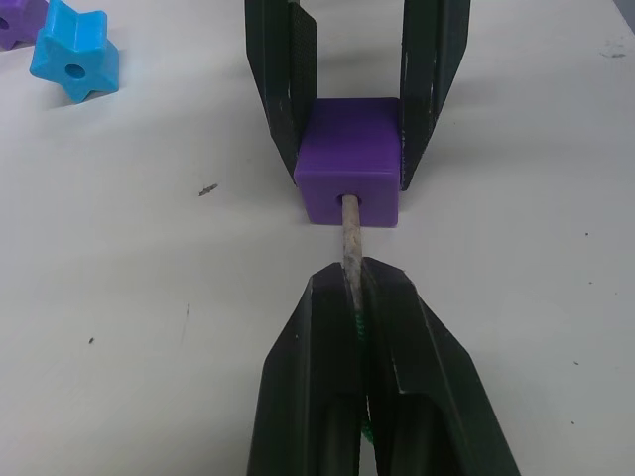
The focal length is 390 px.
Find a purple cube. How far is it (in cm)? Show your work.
Pixel: (349, 160)
Endpoints: (297, 160), (400, 163)
Size in pixels = sqrt((400 - 297)^2 + (163 - 160)^2) = 103 px
Physical size ≈ 2.8 cm
Depth = focal length * physical size / size in pixels = 390 * 2.8 / 103 = 10.6 cm
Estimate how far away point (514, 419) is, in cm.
9.3
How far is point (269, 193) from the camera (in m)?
0.135
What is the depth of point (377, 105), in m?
0.113
